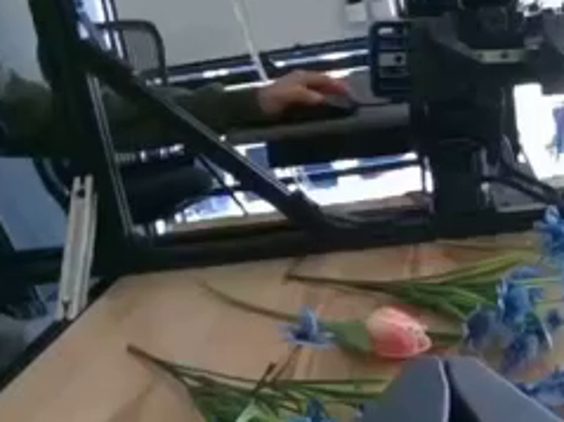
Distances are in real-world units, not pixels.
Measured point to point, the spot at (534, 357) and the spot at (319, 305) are 8.2 inches apart.
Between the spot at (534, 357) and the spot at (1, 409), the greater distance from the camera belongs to the spot at (1, 409).
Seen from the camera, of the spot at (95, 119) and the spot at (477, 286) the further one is the spot at (95, 119).
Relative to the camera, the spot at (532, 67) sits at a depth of 21.8 inches.
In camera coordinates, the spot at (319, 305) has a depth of 25.4 inches.
